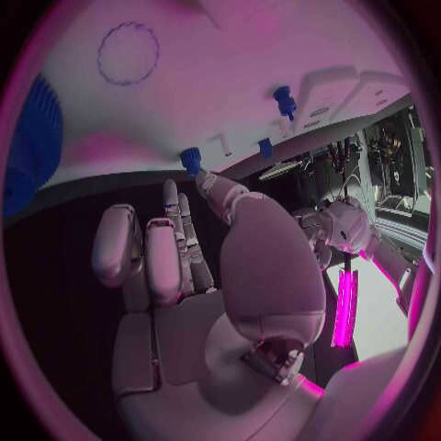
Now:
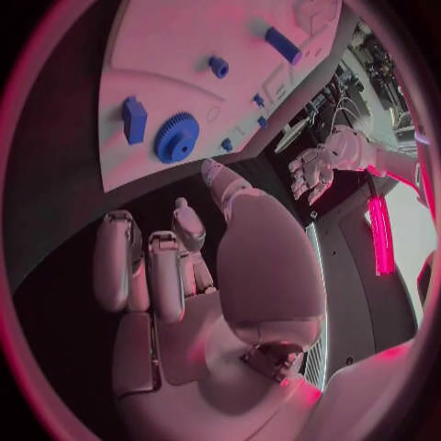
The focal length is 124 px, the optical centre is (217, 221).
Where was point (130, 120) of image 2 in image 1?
moved
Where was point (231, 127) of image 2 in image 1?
[208, 130]
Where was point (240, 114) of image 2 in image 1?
[235, 111]
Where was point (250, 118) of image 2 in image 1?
[250, 133]
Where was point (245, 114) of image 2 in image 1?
[246, 119]
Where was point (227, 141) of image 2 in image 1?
[194, 154]
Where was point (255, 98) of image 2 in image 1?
[280, 97]
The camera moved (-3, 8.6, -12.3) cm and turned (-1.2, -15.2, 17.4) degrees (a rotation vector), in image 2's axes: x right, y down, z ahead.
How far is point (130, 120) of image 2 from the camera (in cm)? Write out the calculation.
In image 1: it moved, so can't triangulate
Depth by eye ≈ 6.5 cm
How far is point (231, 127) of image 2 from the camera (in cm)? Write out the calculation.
In image 1: (208, 130)
Lens distortion: too large to triangulate
Depth by eye ≈ 23.0 cm
